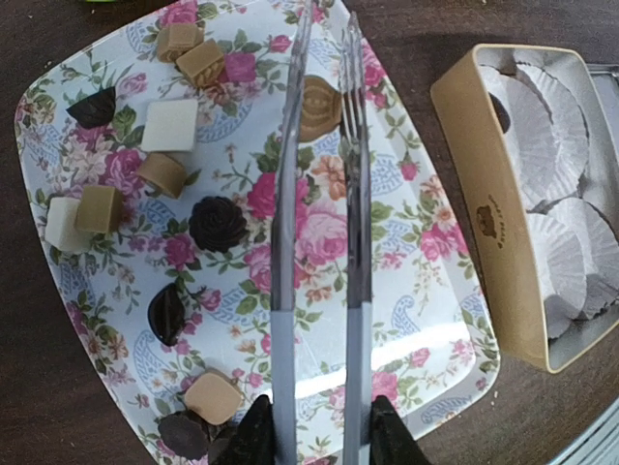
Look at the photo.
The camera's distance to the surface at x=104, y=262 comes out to 15.3 cm.
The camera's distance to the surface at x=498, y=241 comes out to 16.5 cm.
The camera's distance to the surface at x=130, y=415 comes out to 14.2 cm.
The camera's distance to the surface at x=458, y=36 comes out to 19.0 cm.
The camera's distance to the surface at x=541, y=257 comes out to 19.1 cm.
